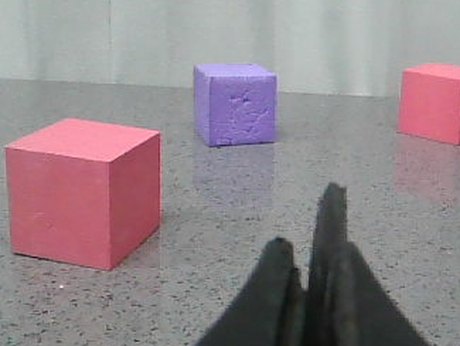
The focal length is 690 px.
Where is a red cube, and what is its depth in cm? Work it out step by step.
Position in the image: (82, 177)
Opposite edges: (9, 194), (159, 194)
Apparent span = 159 − 9 = 150 px
Physical span ≈ 7.9 cm
Distance = focal length × physical span / apparent span = 690 × 7.9 / 150 = 36.3 cm
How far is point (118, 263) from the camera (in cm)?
37.1
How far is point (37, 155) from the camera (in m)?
0.356
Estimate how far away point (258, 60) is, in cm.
78.6
